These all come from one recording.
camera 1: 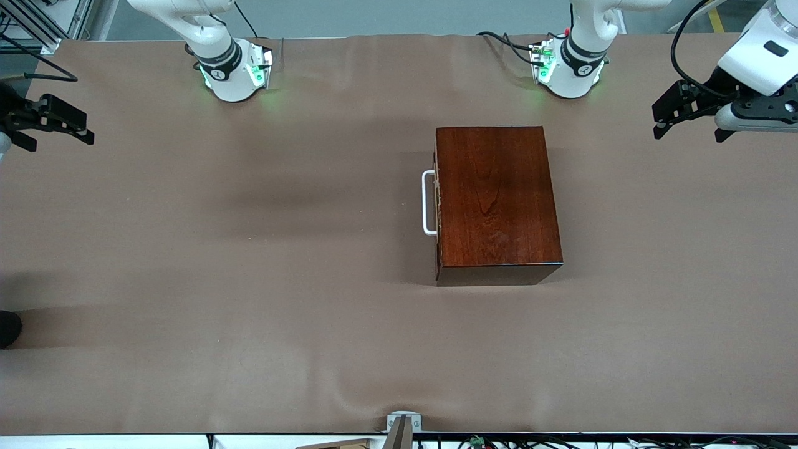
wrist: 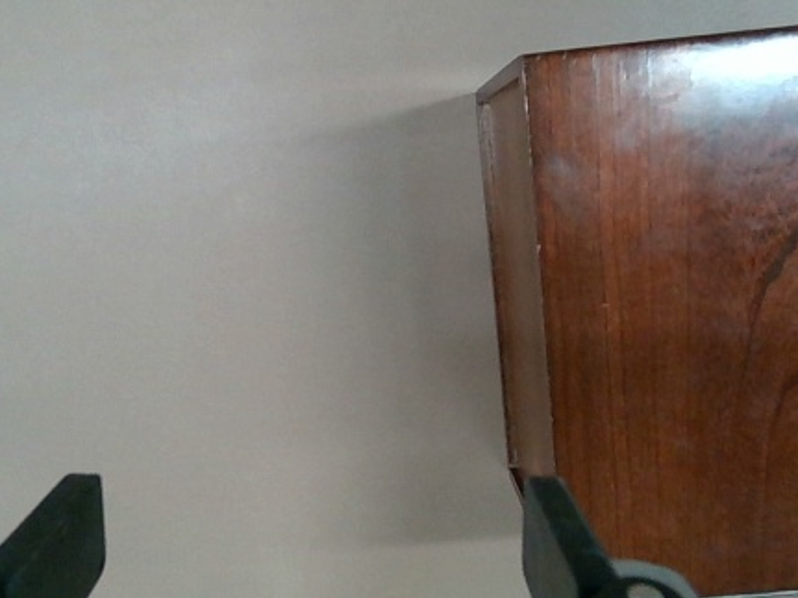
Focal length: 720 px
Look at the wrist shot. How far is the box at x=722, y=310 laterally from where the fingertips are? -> 22.6 centimetres right
